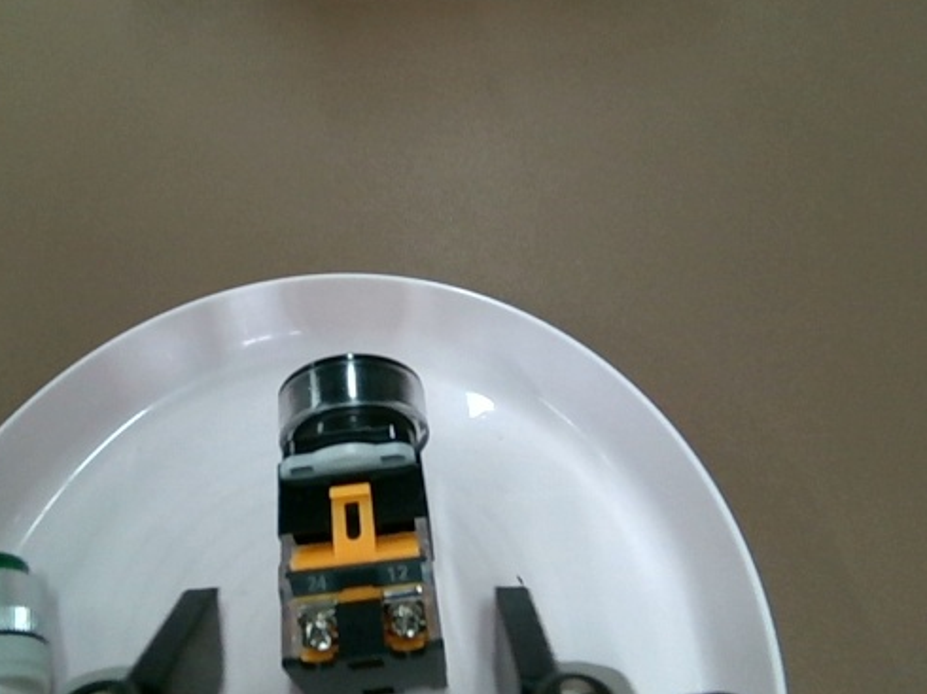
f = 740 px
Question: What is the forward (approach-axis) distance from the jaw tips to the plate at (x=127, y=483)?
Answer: 1.0 in

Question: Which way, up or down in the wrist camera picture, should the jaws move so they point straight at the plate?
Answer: Up

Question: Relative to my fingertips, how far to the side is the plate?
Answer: Left: 2.3 in

